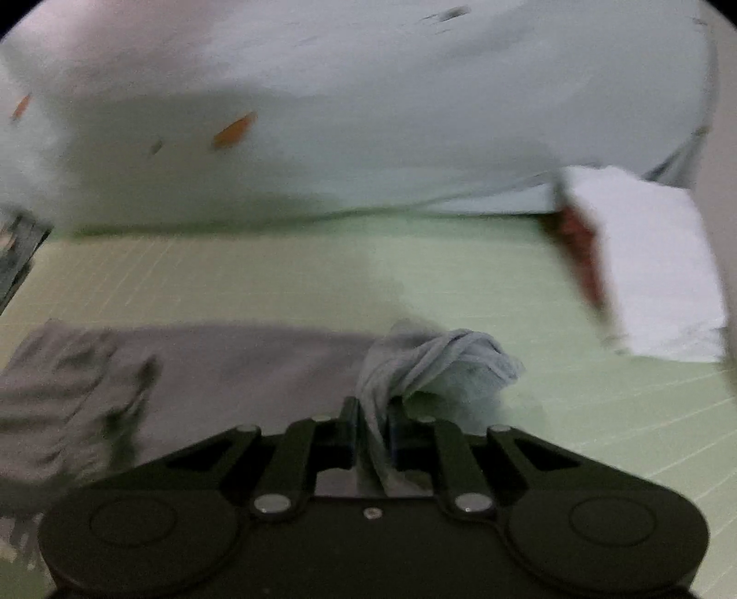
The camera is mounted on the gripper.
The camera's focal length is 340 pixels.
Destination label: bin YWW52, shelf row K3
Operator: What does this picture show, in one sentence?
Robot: A black two-fingered gripper is at a rumpled grey cloth on a light green surface, with a folded white item off to the right.
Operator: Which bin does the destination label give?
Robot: Bin YWW52
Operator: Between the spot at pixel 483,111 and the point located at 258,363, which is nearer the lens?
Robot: point located at 258,363
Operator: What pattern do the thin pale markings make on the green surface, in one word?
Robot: Lines
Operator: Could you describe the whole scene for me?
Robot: A dark gripper reaches in from the bottom edge towards a crumpled grey cloth lying on a pale green surface. A folded white item with a reddish-brown side sits at the right, and a pale cover with a few orange and dark marks stretches across the back. Part of a dark object shows at the left edge.
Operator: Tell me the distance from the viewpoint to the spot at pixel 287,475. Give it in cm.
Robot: 6
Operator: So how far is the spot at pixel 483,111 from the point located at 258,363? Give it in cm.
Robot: 42
